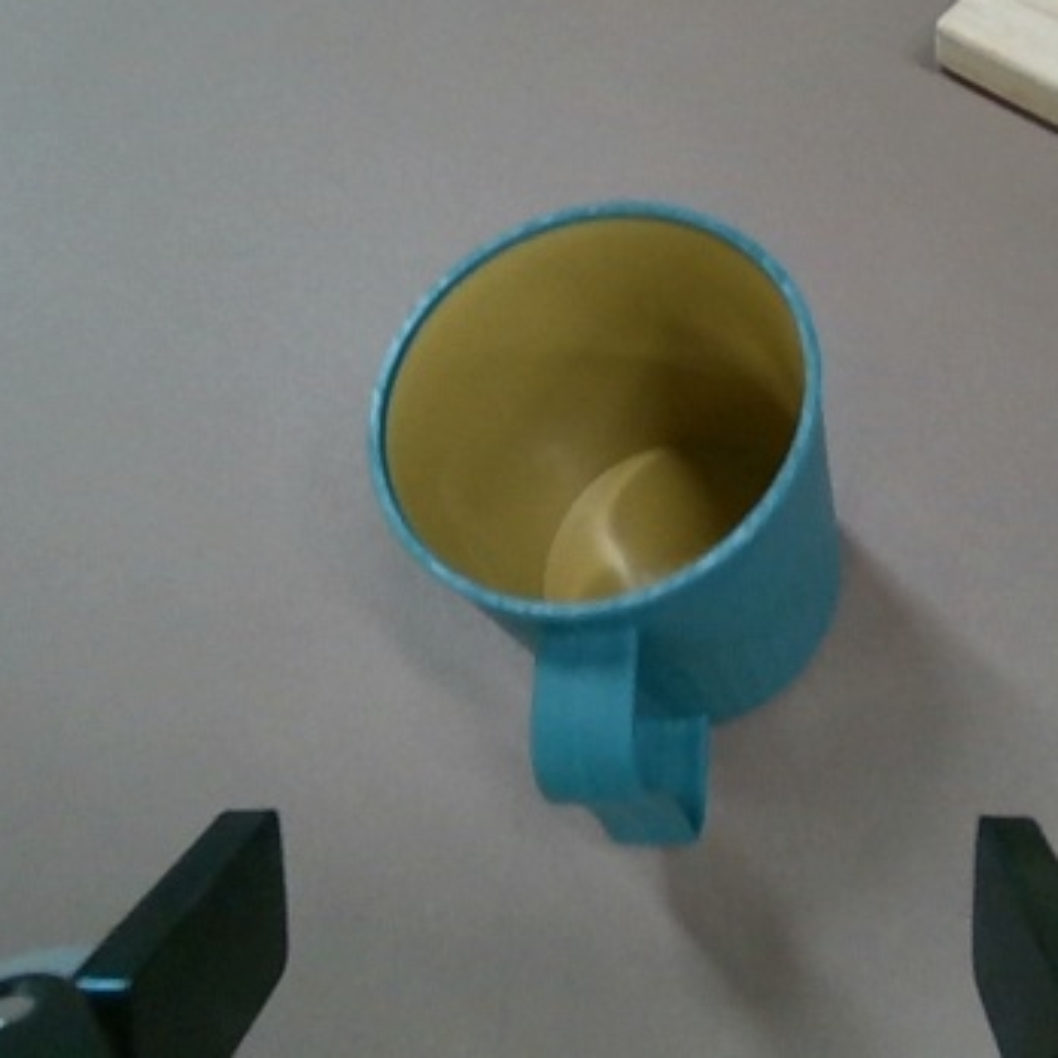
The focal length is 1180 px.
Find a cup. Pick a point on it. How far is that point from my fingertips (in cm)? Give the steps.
Where the fingertips would meet: at (629, 884), depth ≈ 16.4 cm
Cup: at (594, 411), depth ≈ 28.8 cm
Ahead = object depth - fingertip depth = 28.8 - 16.4 = 12.4 cm
Right of the fingertips ≈ -1.6 cm
Down from the fingertips ≈ -6.9 cm
Distance = √(ahead² + right² + down²) = √(12.4² + (-1.6)² + (-6.9)²) = 14.3 cm
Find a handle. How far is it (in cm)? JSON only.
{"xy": [609, 758], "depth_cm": 19.8}
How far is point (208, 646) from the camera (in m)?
0.307
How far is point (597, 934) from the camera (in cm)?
25.8
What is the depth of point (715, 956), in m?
0.252
